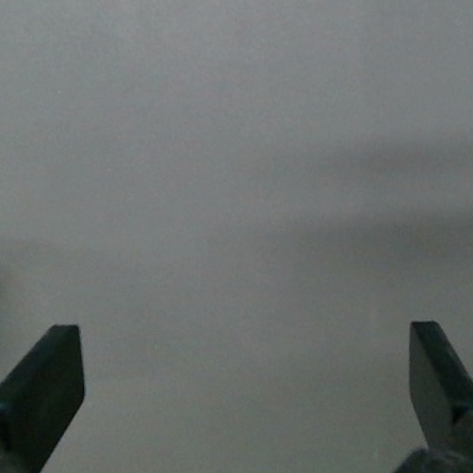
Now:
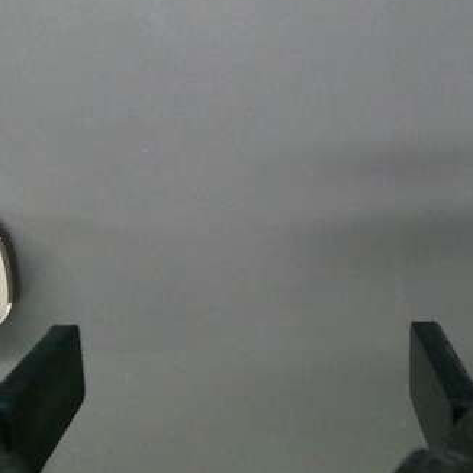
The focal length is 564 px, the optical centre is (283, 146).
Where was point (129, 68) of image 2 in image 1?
[95, 84]
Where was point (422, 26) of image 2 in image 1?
[401, 47]
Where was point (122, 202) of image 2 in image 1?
[85, 223]
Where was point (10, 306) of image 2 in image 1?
out of view
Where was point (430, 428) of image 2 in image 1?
on the gripper
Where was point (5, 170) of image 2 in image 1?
out of view
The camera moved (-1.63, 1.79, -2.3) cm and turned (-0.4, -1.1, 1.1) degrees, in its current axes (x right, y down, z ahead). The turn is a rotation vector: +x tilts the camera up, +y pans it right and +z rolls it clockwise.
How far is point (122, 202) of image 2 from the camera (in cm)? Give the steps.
Match in image 1: (85, 223)
Lens distortion: small
Corrected for the turn = (85, 223) rotated by (0.4, 1.1, -1.1) degrees = (99, 222)
Shift in x = 99 - 122 = -23 px
Pixels from centre = 99 - 283 = -184 px
Depth = (focal length × move right - pixels from centre × move ahead) / shift = (564 × (-1.63) - (-184) × (-2.3)) / (-23) = (-919.32 - 423.2) / (-23) = -1342.52 / (-23) = 58.4 cm
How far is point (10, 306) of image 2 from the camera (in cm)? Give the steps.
Match in image 1: out of view, so can't triangulate
Depth by eye ≈ 59.7 cm
